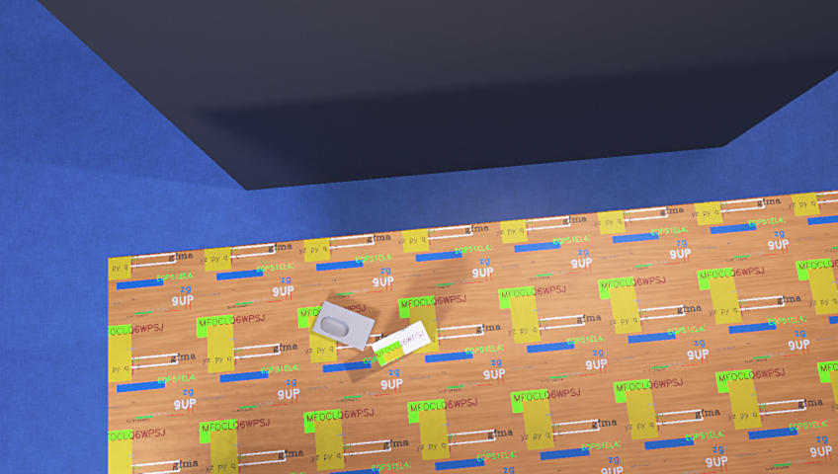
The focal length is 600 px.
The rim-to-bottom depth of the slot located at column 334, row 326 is 1 centimetre.
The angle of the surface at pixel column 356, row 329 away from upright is 90°.
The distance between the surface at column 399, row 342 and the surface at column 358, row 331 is 10 centimetres.
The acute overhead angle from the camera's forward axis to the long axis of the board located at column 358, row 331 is 68°.
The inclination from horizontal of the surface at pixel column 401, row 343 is 0°.
